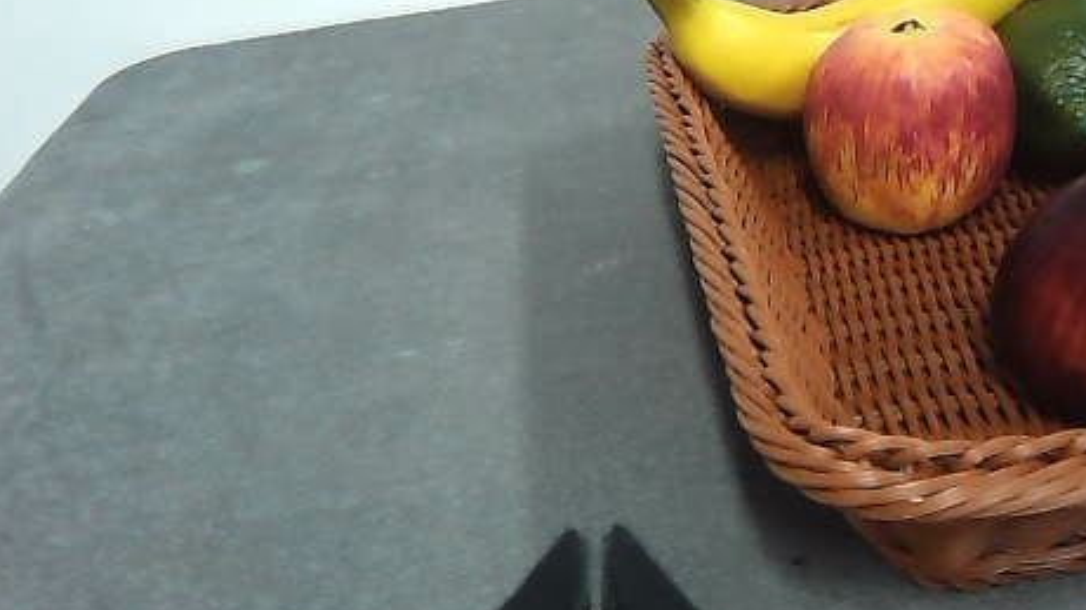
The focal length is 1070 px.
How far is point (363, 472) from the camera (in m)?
0.326
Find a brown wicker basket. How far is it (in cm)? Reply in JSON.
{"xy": [870, 396], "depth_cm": 30.8}
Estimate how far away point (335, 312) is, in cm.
40.5
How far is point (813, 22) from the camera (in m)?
0.401
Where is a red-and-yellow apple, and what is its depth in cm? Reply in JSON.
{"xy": [912, 90], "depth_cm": 34.0}
